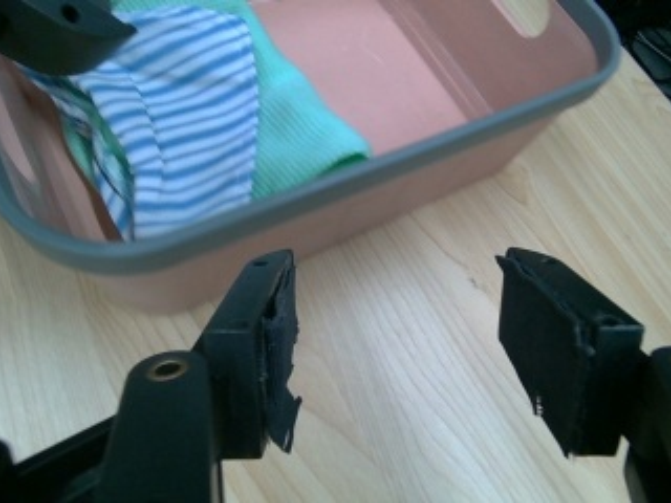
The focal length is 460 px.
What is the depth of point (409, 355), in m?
0.227
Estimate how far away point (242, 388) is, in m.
0.071
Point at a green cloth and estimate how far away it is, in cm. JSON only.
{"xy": [309, 143], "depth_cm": 22.2}
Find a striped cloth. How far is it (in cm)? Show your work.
Position in the image: (164, 101)
Endpoints: (91, 162), (254, 66)
Size in the image = sqrt((254 - 91)^2 + (162 - 66)^2) = 189 px
Physical size ≈ 9.0 cm
Distance = focal length * physical size / size in the image = 460 * 9.0 / 189 = 21.9 cm
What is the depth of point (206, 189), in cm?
21.0
